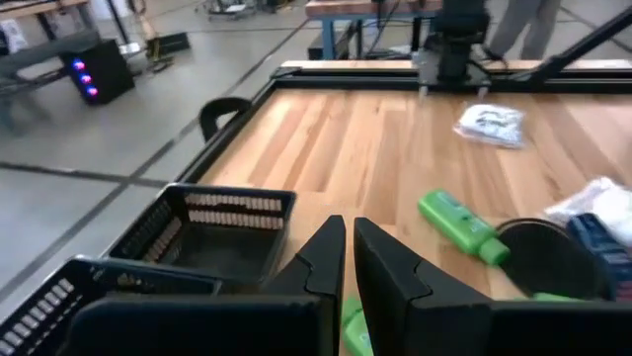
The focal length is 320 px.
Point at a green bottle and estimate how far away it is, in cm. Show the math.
Position in the image: (468, 231)
Edges: (422, 197), (504, 259)
Apparent size = √((504 − 422)² + (259 − 197)²) = 103 px
Real size ≈ 10.1 cm
Distance = focal length × real size ÷ apparent size = 320 × 10.1 ÷ 103 = 31.4 cm
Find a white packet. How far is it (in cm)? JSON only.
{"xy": [490, 123], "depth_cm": 48.5}
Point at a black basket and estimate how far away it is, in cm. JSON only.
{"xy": [209, 228], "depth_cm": 37.8}
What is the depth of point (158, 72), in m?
3.558
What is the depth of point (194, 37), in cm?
455.2
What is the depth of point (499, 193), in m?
0.387
